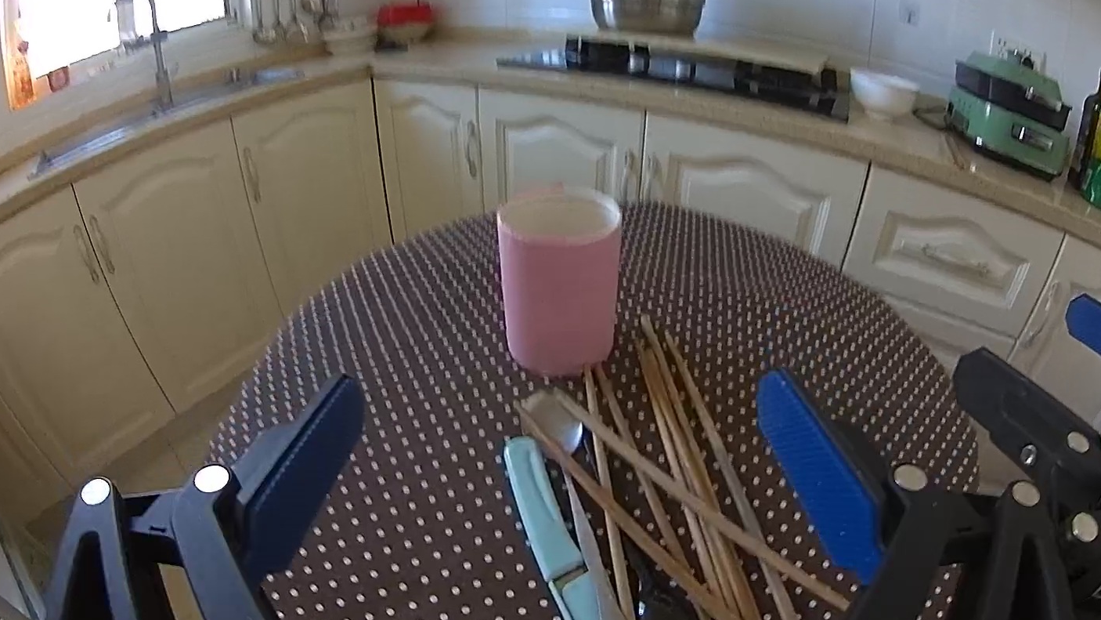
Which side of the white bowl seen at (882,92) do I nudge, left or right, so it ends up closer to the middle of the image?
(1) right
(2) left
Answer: 1
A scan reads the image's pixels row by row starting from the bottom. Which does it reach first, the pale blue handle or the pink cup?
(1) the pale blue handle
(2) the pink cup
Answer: 1
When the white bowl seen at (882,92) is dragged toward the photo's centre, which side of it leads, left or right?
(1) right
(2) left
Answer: 2
